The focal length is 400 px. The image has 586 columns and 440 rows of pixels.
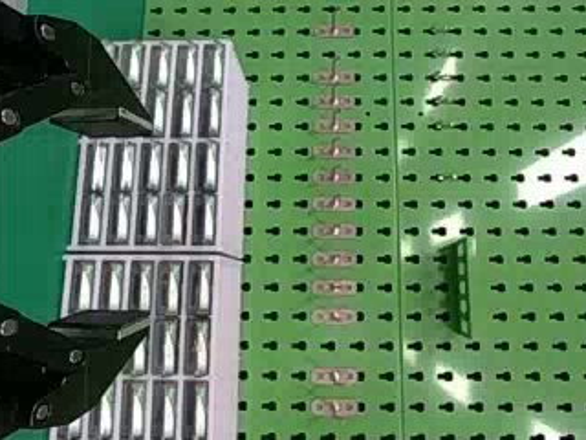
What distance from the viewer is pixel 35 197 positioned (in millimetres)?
532

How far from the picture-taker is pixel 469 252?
0.611 m

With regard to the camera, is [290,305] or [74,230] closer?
[74,230]

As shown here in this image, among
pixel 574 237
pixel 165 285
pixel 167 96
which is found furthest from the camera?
pixel 574 237

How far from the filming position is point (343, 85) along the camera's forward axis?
2.497 ft

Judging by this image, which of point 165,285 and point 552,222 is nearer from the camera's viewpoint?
point 165,285

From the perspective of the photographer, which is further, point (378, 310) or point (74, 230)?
point (378, 310)

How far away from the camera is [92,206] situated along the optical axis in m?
0.594

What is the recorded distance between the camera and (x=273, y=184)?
2.420 feet

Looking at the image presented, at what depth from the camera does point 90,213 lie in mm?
593

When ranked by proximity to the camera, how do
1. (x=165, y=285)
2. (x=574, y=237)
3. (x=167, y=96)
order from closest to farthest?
(x=165, y=285)
(x=167, y=96)
(x=574, y=237)

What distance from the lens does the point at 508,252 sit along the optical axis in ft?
2.223

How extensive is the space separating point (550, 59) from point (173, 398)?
0.883 meters

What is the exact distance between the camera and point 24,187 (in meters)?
0.513

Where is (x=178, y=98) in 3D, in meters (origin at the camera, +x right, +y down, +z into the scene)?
(-0.173, -0.185, 0.615)

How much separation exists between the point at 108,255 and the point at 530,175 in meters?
0.721

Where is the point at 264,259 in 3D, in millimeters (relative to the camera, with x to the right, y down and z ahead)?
(-49, 71, 715)

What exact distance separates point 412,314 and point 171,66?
0.574 metres

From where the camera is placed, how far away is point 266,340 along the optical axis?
2.259 feet

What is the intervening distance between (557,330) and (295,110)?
24.16 inches

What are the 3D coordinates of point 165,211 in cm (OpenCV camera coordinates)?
(-18.0, -1.2, 57.8)

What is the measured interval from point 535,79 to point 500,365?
1.808 ft

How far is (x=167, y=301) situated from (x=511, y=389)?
57.5 centimetres
